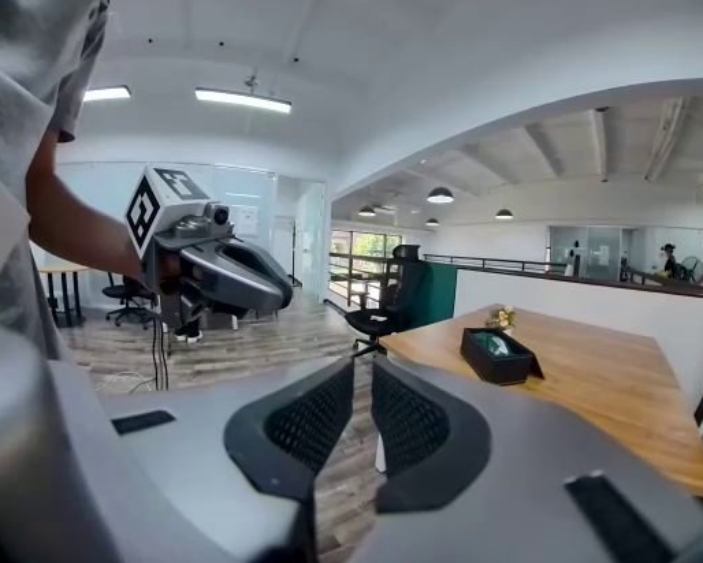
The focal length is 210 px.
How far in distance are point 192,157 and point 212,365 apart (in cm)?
322.7

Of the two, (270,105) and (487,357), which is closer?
(487,357)

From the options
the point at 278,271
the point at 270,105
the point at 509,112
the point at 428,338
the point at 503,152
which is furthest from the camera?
the point at 503,152

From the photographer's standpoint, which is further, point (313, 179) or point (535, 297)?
point (313, 179)

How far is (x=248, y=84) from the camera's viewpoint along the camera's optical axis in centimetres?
155.8

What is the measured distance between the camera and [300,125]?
3.198m

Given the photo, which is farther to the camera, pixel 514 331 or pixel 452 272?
pixel 452 272

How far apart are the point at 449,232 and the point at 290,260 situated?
5807 mm

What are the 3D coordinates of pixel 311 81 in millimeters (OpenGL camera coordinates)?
(-666, 2921, -2222)

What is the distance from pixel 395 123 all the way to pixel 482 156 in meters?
3.251

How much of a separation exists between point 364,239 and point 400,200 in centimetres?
184.0

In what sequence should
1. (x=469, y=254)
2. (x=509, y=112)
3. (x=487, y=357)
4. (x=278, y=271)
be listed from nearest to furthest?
1. (x=278, y=271)
2. (x=487, y=357)
3. (x=509, y=112)
4. (x=469, y=254)

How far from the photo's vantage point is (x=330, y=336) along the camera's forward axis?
8.473ft

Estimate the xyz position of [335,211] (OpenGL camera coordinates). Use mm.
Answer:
(-488, 2090, -5919)

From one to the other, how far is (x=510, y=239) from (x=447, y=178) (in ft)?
9.183

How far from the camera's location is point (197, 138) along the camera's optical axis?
2.582 meters

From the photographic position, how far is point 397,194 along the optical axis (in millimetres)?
6341

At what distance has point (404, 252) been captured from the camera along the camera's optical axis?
2089 millimetres

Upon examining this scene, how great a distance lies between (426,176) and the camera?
17.211ft

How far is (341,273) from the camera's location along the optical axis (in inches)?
166.41

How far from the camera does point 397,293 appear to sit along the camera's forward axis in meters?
2.090

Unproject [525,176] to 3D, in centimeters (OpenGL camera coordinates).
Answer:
(488.6, 283.7, -418.1)

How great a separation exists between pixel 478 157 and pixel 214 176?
556.5cm
